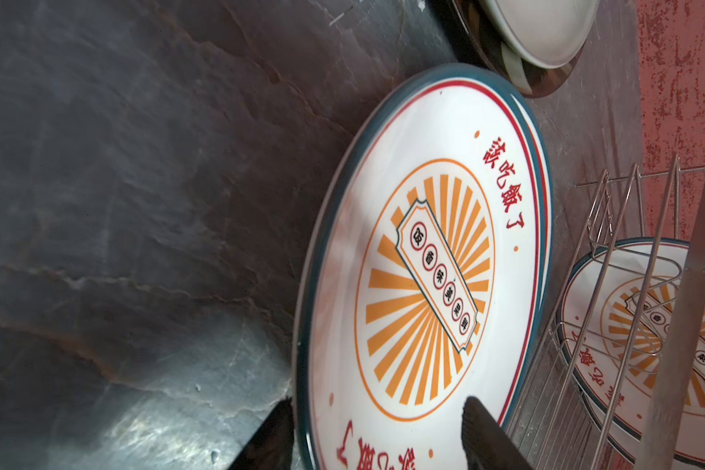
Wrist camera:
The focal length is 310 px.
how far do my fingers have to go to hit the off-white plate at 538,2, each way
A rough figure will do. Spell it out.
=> eleven centimetres right, thirteen centimetres up, eighteen centimetres forward
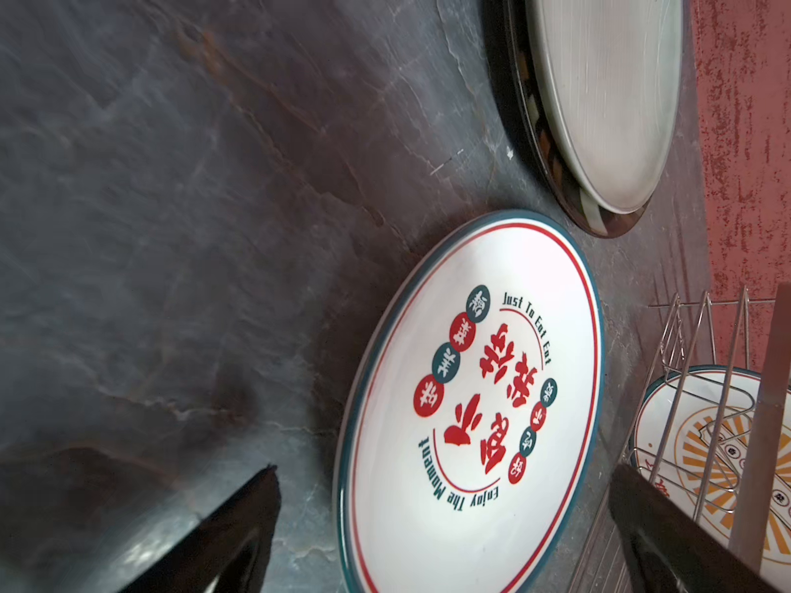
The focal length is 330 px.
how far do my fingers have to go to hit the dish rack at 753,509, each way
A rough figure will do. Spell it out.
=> eighteen centimetres right, ten centimetres down, six centimetres forward
